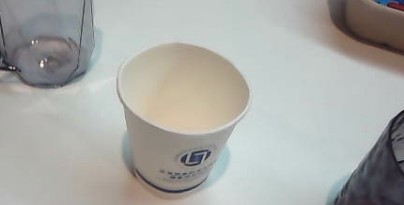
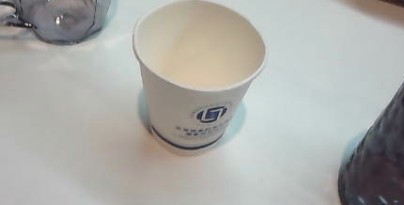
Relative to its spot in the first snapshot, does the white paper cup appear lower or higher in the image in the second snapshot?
higher
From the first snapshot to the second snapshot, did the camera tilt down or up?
down
